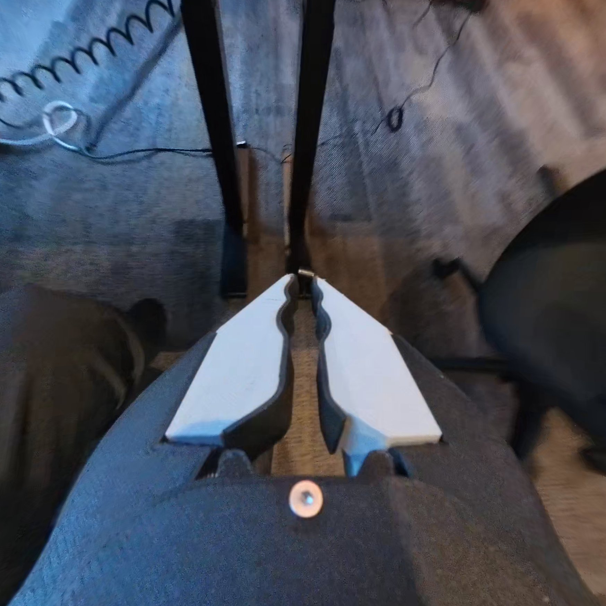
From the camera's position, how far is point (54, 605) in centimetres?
3.9

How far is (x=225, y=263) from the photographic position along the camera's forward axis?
810 mm

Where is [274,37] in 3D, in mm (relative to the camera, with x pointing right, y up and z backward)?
(-134, 1226, -1313)

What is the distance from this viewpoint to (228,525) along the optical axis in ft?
0.151

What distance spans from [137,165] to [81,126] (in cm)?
26.5

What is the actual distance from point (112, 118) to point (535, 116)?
5.771 feet

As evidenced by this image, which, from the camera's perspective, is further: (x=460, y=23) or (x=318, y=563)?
(x=460, y=23)

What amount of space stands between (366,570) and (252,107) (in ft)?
4.469

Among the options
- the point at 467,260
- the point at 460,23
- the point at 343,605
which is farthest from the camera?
the point at 460,23

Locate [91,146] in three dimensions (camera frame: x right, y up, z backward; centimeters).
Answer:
(-71.6, 52.5, -95.7)

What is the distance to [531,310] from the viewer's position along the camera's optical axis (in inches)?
14.36

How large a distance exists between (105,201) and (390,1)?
181.8 centimetres

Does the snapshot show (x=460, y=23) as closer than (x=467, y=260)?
No

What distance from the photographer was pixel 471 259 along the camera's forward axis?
930 millimetres

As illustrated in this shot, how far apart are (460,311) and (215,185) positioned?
886 millimetres

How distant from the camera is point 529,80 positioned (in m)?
1.374

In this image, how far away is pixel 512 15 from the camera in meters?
1.609

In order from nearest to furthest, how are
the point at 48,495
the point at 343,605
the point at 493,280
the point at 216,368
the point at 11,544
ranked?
the point at 343,605 → the point at 216,368 → the point at 11,544 → the point at 48,495 → the point at 493,280

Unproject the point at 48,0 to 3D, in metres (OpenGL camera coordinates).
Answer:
(-1.106, 1.314, -1.244)

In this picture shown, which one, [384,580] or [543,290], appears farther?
[543,290]

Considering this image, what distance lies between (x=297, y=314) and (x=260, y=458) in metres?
0.372

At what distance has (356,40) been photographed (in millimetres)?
1360

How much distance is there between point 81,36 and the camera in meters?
1.173
